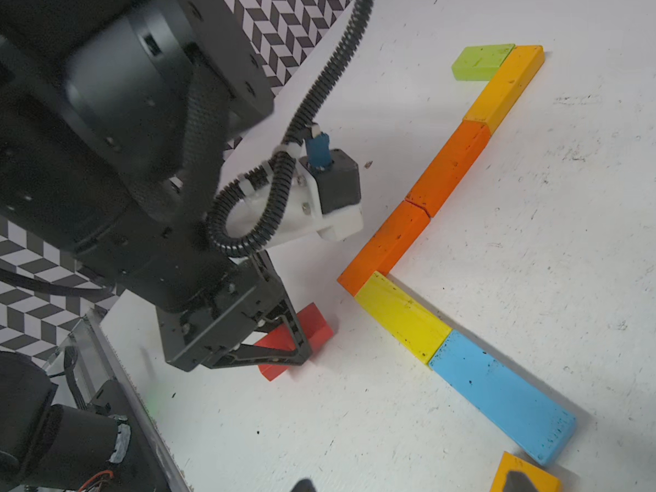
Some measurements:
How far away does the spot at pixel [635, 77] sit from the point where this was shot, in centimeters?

Approximately 25.9 centimetres

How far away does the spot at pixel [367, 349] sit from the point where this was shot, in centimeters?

Approximately 26.0 centimetres

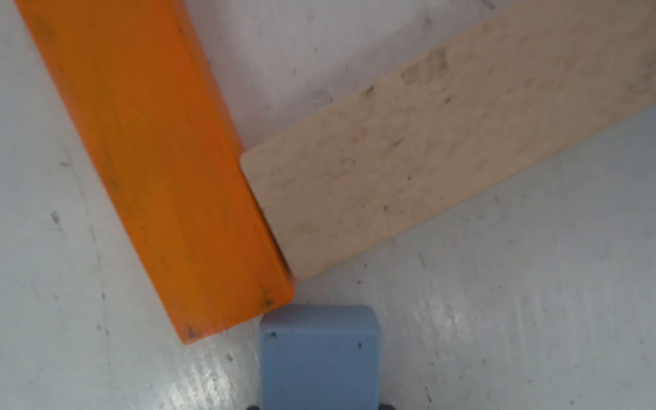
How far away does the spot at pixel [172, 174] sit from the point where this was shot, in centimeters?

Approximately 7.1 centimetres

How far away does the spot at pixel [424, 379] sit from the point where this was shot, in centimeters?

Approximately 9.2 centimetres

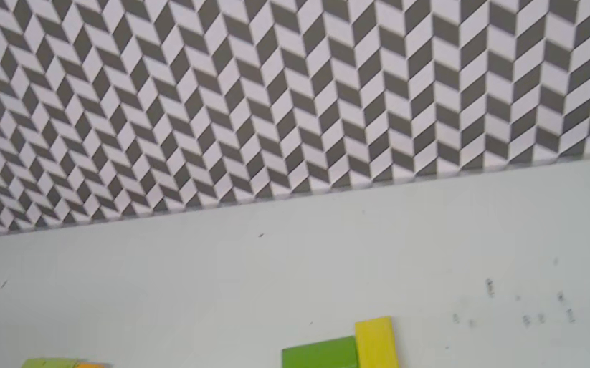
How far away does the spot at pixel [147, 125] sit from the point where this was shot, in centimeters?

Approximately 55.6 centimetres

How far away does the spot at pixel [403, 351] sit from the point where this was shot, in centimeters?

Approximately 35.7 centimetres

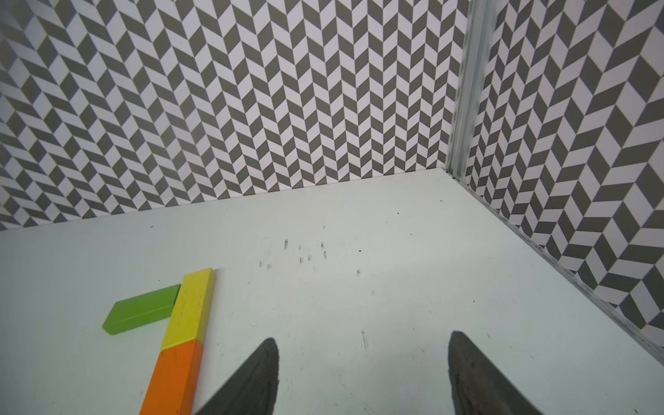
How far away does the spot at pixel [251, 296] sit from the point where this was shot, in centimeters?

Approximately 25.5 centimetres

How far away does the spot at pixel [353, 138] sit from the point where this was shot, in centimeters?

Approximately 44.9 centimetres

